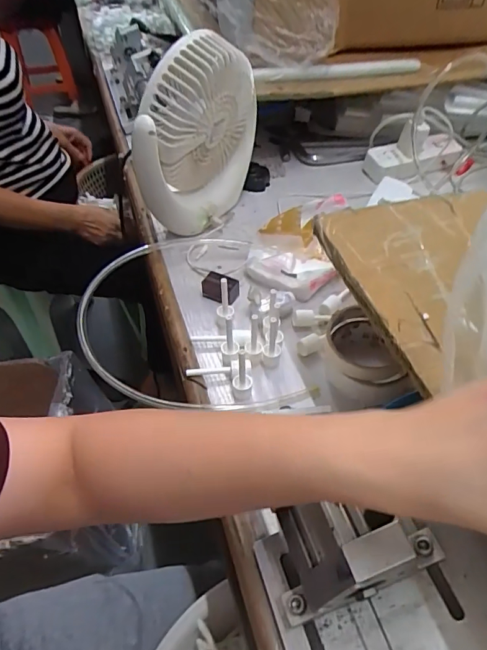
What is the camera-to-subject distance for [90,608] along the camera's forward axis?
433 mm

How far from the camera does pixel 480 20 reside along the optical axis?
2.468 feet

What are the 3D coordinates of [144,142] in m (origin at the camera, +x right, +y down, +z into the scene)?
(-0.106, -0.196, 0.500)

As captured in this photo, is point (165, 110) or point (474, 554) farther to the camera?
point (165, 110)

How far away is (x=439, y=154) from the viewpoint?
687 millimetres

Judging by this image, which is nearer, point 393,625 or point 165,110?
point 393,625

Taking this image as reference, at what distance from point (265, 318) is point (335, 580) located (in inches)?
11.13

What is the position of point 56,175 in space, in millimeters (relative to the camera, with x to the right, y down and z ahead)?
(-374, -297, 925)

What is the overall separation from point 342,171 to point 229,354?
1.476ft

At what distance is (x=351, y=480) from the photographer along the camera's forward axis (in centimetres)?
18.9

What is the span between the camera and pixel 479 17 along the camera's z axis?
2.459 feet

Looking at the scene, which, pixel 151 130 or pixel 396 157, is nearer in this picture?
pixel 151 130

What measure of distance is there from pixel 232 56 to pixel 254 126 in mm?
111

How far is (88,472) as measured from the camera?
0.253 m

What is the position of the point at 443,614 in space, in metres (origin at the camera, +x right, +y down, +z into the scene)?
(0.125, 0.181, 0.258)

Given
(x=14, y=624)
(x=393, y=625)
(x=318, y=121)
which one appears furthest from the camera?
(x=318, y=121)

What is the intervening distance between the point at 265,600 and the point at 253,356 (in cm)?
22.2

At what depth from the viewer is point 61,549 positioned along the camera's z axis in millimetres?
610

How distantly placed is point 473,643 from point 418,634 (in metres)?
0.031

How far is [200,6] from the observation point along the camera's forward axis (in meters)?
0.888

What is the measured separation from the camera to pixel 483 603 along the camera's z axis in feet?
0.833

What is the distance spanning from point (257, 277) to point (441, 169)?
41.1cm

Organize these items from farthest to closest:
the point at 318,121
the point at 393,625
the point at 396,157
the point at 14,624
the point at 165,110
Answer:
the point at 318,121 → the point at 396,157 → the point at 165,110 → the point at 14,624 → the point at 393,625
